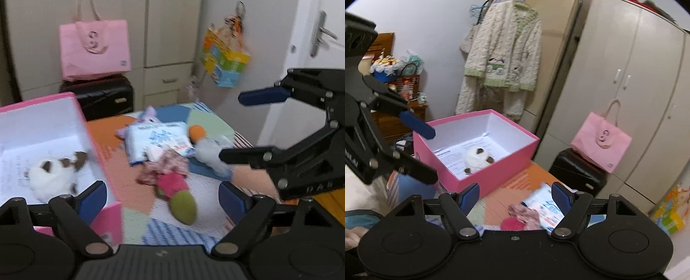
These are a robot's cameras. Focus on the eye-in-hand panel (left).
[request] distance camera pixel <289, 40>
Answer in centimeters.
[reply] 71.6
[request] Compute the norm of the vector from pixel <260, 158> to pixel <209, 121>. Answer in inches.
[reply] 16.5
